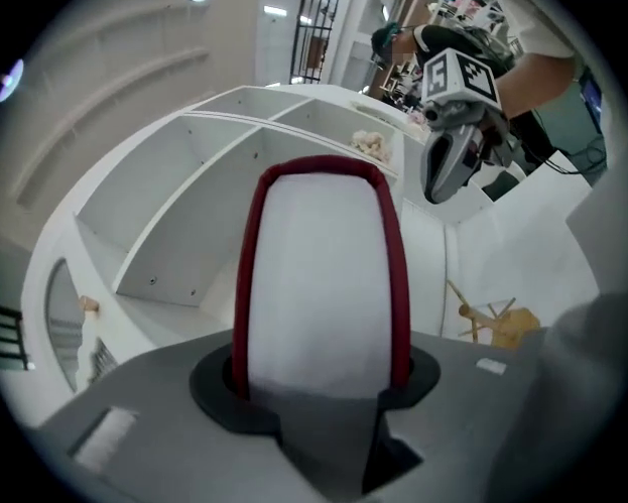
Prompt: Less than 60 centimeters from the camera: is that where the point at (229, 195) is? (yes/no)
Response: yes

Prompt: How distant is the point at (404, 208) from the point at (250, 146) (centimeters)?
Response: My estimate is 62.6 centimeters.

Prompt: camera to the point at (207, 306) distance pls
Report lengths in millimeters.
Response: Around 324 millimeters.

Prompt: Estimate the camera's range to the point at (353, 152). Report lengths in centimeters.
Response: Somewhere near 27.0 centimeters.

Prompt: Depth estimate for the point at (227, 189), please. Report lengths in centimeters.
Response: 26.7 centimeters or so.

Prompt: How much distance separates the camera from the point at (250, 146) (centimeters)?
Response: It's roughly 26.5 centimeters from the lens.

